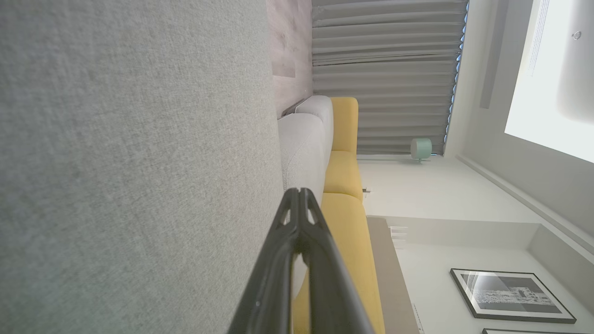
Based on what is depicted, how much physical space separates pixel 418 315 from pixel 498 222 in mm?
1119

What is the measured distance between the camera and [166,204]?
0.138 meters

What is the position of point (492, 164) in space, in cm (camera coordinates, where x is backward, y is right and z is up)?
(-269.0, 237.4, 15.3)

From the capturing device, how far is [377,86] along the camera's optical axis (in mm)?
3279

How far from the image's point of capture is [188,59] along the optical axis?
15.3cm

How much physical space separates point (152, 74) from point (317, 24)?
3663 mm

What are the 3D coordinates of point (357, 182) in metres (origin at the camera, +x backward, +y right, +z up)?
(-1.981, 0.527, -0.041)

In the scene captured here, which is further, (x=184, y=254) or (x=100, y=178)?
(x=184, y=254)

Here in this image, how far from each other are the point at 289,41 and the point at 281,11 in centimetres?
25.3

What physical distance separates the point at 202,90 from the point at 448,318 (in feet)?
5.943

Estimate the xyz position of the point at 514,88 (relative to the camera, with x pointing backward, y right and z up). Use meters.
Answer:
(-2.356, 2.363, 0.971)

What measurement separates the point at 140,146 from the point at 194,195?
5.2cm

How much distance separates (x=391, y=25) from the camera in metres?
2.974

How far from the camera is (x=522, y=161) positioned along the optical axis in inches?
87.63

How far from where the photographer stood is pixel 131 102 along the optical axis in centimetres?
11.3

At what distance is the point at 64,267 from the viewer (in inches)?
3.50

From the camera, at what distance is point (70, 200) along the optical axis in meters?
0.090

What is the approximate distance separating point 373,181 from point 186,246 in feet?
8.957

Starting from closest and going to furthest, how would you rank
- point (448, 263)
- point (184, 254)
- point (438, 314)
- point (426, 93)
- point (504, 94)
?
point (184, 254), point (438, 314), point (448, 263), point (504, 94), point (426, 93)

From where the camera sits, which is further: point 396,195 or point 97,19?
point 396,195

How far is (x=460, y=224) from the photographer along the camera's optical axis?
1.886 m

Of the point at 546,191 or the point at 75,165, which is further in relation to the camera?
the point at 546,191

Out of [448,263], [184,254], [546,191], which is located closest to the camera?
[184,254]
